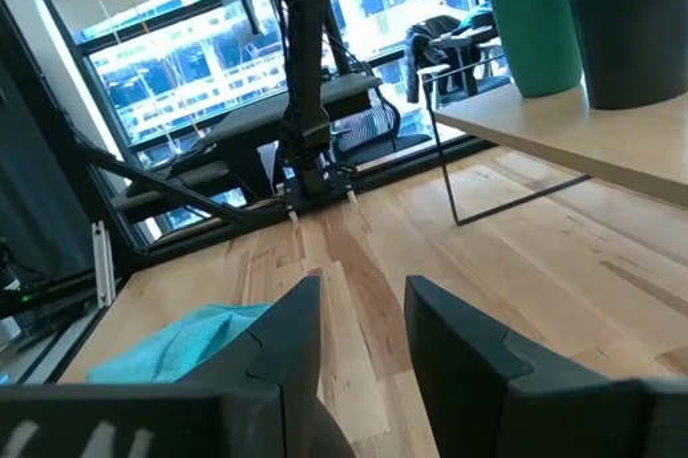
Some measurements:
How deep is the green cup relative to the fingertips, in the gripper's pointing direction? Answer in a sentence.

The forward offset of the green cup from the gripper's fingertips along the gripper's axis is 0.303 metres.

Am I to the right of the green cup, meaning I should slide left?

no

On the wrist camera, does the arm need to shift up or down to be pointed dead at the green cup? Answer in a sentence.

In image space, the end effector points at the green cup after moving up.

